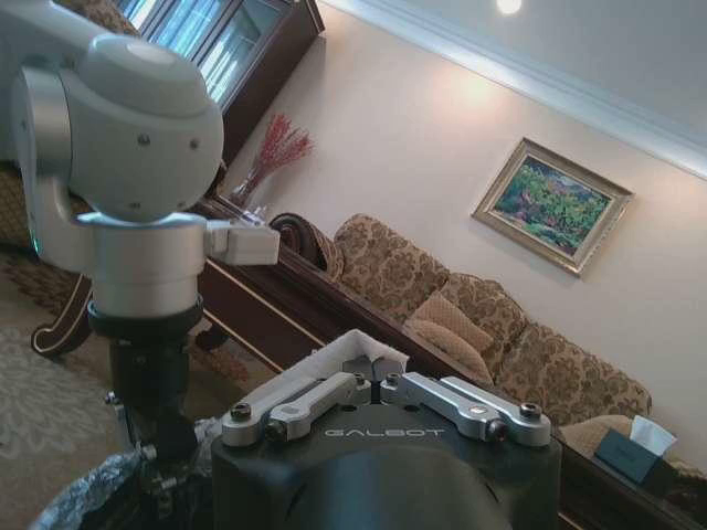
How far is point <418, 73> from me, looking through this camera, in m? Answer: About 3.259 m from the camera.
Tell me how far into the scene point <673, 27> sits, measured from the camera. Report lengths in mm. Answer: About 2328 mm from the camera.
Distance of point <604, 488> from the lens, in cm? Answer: It's about 71.0 cm away.
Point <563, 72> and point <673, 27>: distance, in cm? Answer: About 70.6 cm, straight-line.
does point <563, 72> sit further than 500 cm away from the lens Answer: Nope
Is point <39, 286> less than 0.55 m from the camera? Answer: Nope
